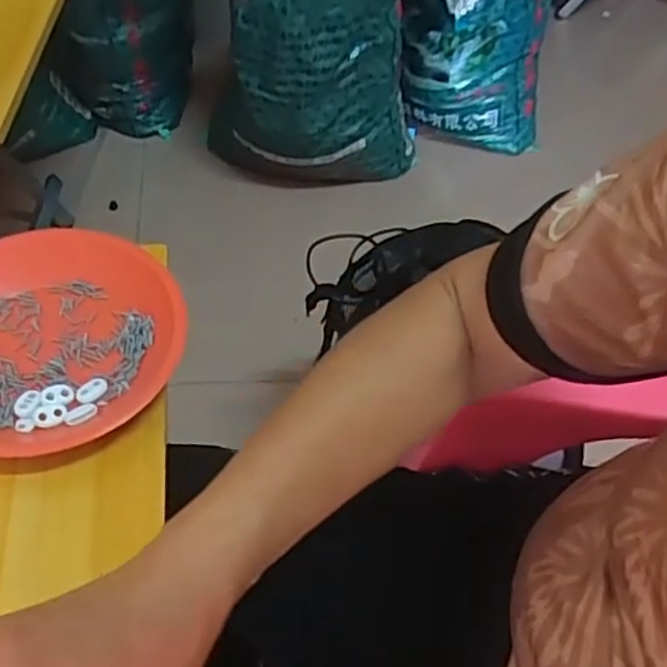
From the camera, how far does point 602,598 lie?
34.8 centimetres

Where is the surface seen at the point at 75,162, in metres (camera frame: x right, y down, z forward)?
(-0.445, -0.293, 1.174)

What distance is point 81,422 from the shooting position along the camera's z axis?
17.33 inches

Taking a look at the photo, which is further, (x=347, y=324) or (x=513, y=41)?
(x=513, y=41)

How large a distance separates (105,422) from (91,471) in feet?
0.109

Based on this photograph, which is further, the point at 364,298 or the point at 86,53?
the point at 86,53

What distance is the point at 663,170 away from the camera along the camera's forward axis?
0.293m

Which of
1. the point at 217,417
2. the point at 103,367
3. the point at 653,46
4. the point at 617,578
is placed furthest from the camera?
the point at 653,46

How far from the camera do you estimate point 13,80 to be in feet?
3.992

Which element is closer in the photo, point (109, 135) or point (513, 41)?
point (513, 41)

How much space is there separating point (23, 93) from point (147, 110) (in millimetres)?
228

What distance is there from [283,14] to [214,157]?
33.9 centimetres

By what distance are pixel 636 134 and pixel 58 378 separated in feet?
5.387

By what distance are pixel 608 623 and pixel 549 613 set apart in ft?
0.096

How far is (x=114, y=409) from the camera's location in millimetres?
446

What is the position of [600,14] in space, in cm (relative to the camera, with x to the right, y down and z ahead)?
(53.0, -64.9, 159.2)

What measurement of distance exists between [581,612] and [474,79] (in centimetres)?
108.7

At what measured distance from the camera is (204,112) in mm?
1437

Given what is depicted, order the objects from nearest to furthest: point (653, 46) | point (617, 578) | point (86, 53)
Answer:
1. point (617, 578)
2. point (86, 53)
3. point (653, 46)

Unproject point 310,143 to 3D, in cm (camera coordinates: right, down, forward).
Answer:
(-4.6, -31.8, 121.8)

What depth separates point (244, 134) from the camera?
1.212 meters

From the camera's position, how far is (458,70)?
49.48 inches

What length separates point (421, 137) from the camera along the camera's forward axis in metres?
1.388
